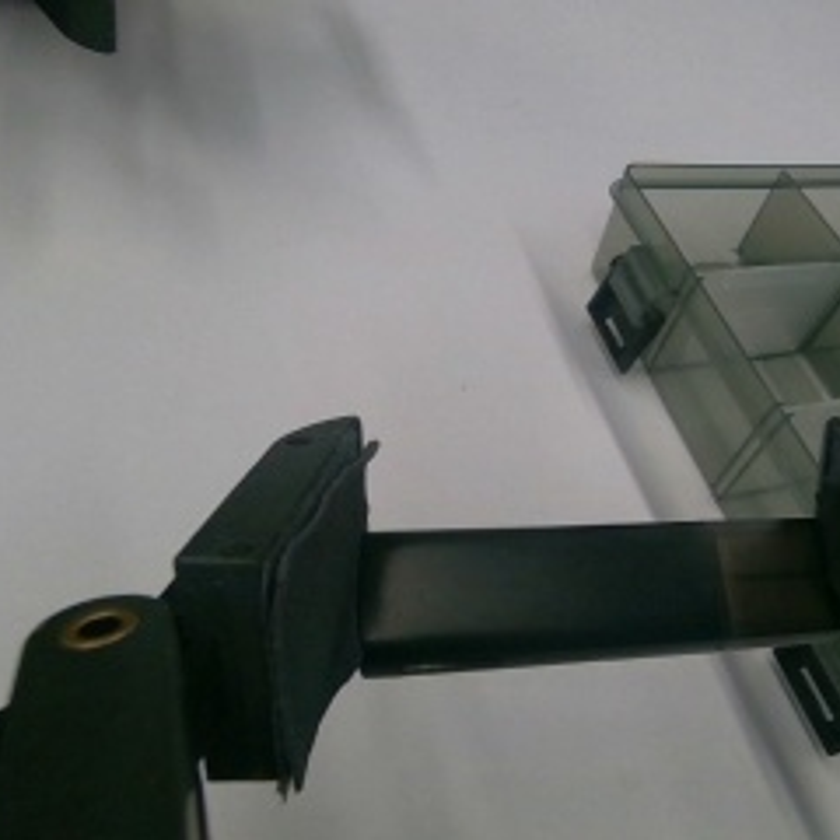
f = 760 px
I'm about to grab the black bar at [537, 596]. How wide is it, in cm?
1.4 centimetres
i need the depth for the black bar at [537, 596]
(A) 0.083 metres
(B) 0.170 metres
(A)
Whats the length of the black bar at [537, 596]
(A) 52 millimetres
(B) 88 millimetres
(A)
